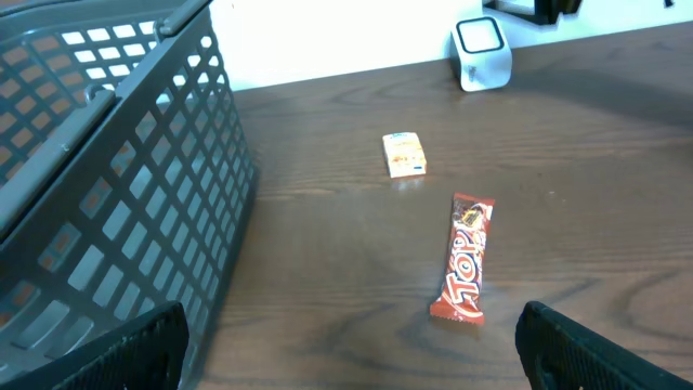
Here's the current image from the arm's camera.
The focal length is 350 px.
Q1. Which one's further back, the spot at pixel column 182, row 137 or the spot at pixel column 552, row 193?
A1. The spot at pixel column 552, row 193

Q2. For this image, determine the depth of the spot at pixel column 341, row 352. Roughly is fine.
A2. 36 centimeters

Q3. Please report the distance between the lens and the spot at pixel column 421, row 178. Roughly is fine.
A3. 51 centimeters

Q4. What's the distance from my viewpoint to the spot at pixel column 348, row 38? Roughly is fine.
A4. 70 centimeters

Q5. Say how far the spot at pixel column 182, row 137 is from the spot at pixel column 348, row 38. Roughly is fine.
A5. 49 centimeters

